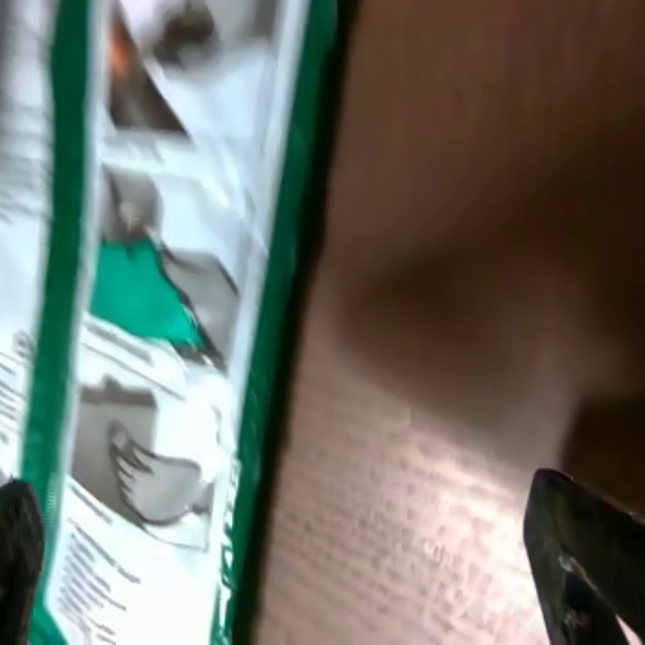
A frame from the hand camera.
For the TCP to aim directly at the package at pixel <150, 258>, the required in-plane correction is 2.9 cm left and 2.4 cm up.
In the pointing direction, the distance still to close between the jaws and the package at pixel <150, 258> is 6.0 cm.
